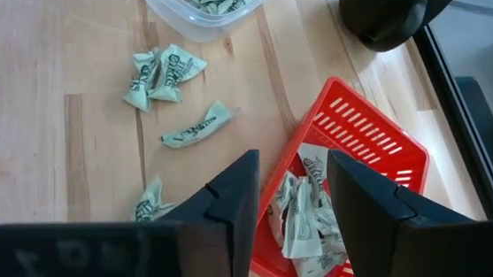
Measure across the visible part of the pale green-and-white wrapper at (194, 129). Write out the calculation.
Real size ~ 5.6 cm
Opposite edges: (169, 146), (227, 108)
Size in the image = sqrt((227 - 169)**2 + (146 - 108)**2) = 69 px
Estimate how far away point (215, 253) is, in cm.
4.7
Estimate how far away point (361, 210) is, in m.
0.081
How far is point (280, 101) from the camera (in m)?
0.271
